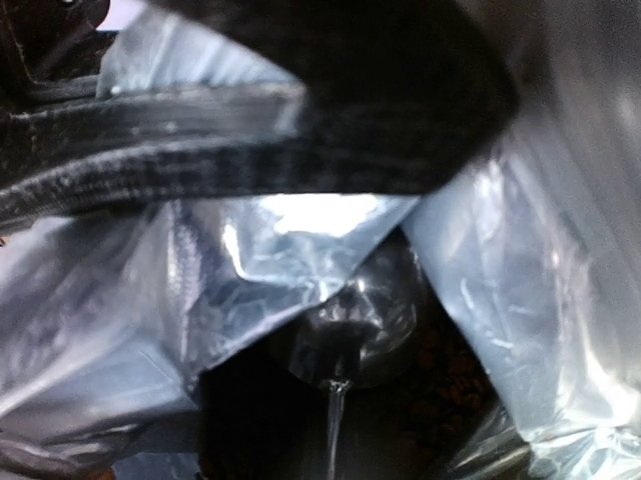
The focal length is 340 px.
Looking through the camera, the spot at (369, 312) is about 3.7 inches away.
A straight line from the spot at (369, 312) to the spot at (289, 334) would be 0.9 inches long.
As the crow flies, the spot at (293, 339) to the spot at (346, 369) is 0.7 inches.
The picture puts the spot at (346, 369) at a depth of 3.7 inches.
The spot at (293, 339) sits 3.8 inches from the camera.
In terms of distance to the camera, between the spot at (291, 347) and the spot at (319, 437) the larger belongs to the spot at (291, 347).
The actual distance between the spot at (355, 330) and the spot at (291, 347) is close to 0.8 inches.
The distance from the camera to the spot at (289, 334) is 3.8 inches.
